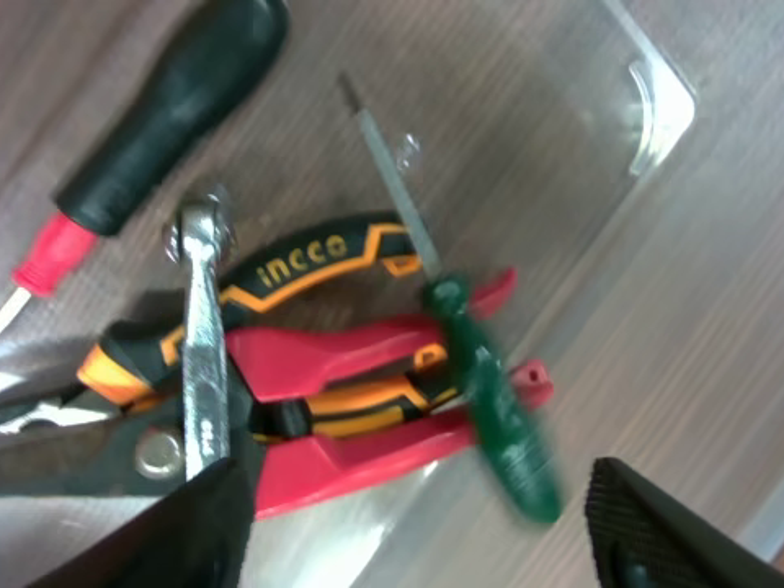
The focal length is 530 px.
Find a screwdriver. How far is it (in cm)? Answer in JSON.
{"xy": [512, 443], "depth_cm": 13.6}
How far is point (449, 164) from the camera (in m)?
0.17
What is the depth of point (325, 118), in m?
0.16
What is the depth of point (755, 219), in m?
0.21
